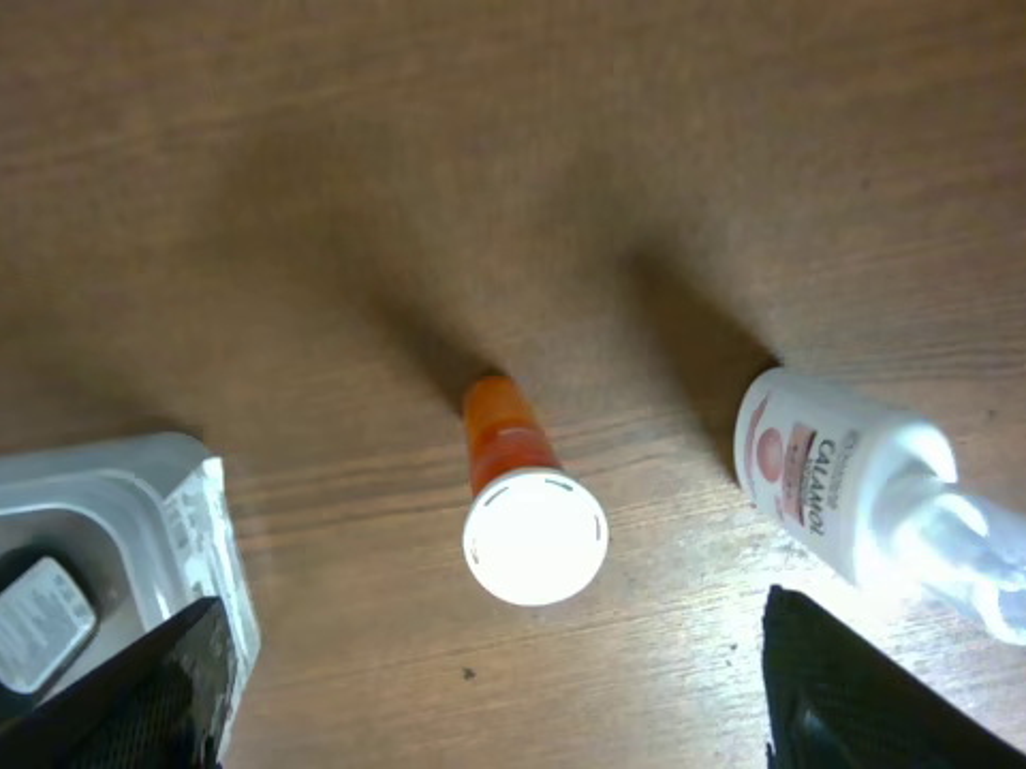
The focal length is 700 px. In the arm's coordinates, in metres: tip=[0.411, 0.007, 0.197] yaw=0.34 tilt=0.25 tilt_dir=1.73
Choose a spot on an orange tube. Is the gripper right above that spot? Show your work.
Orange tube: at (507, 441)
Spot straight below the gripper: (450, 379)
Error right in the image ≈ 0.015 m
Error up in the image ≈ -0.001 m
Image right, in the arm's axes = (cos(yaw), sin(yaw)) = (cos(0.34), sin(0.34)) = (0.943, 0.333)
Image up, in the arm's axes = (-sin(yaw), cos(yaw)) = (-0.333, 0.943)
Move = error right × image right + error up × image up = 0.015 × (0.943, 0.333) + (-0.001) × (-0.333, 0.943) = (0.014, 0.004) m
Target = tip + move = (0.411, 0.007) + (0.014, 0.004) = (0.425, 0.011) m
Distance to move = √(0.014² + 0.004²) = 0.015 m
Lined up (within 0.02 m)? 0.015 < 0.02, so yes
